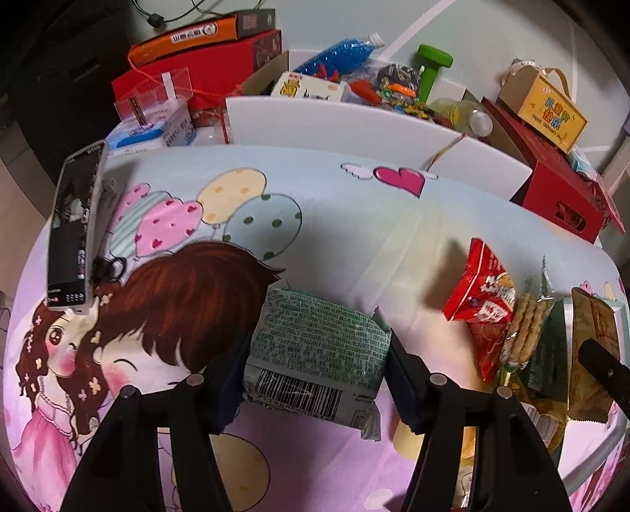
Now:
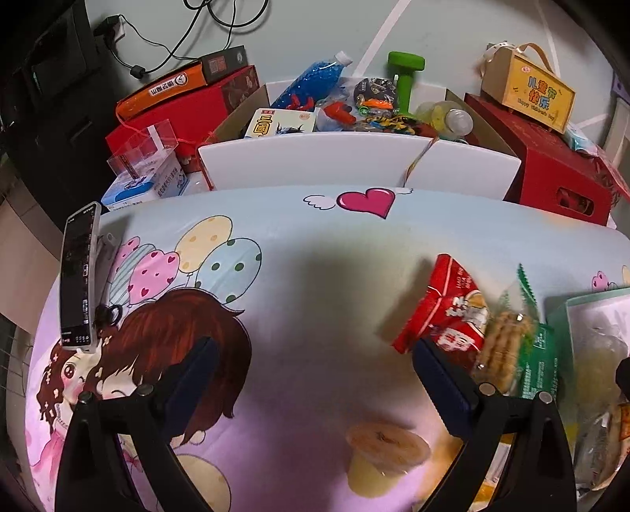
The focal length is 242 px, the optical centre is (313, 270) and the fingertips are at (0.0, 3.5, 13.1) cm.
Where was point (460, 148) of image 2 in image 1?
[483, 147]
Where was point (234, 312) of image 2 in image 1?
[274, 270]
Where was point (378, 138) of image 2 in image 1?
[408, 122]
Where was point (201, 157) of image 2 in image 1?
[225, 109]
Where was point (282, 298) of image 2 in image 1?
[327, 261]
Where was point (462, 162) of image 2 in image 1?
[483, 160]
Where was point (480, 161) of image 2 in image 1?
[498, 163]
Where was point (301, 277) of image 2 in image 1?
[345, 241]
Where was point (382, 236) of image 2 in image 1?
[418, 213]
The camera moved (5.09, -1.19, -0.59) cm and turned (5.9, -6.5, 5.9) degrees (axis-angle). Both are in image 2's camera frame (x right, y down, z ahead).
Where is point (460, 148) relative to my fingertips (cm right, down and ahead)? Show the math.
Match in image 1: (483, 147)
Lens distortion: too large to triangulate
Depth by eye ~ 20.9 cm
Right of the camera ~ 16.3 cm
Down from the camera ~ -13.7 cm
Offset = (right, down, depth) - fingertips = (16.3, -13.7, 20.9) - (0.0, 3.5, 13.1) = (16.3, -17.2, 7.8) cm
Between the fingers? no
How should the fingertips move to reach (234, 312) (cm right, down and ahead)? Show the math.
Match in image 1: (274, 270)
Lens distortion: small
Corrected for the turn = (274, 270) rotated by (-5.9, 6.5, -5.9) degrees = (303, 297)
Shift in x = 303 - 234 = 69 px
Pixels from centre = 303 - 313 = -10 px
Depth = (focal length * move right - pixels from centre * move ahead) / shift = (242 * 5.09 - (-10) * (-0.59)) / 69 = (1231.78 - 5.9) / 69 = 1225.88 / 69 = 17.8 cm
Right of the camera ~ -6.1 cm
Down from the camera ~ 3.2 cm
Offset = (right, down, depth) - fingertips = (-6.1, 3.2, 17.8) - (0.0, 3.5, 13.1) = (-6.1, -0.3, 4.7) cm
Between the fingers? no
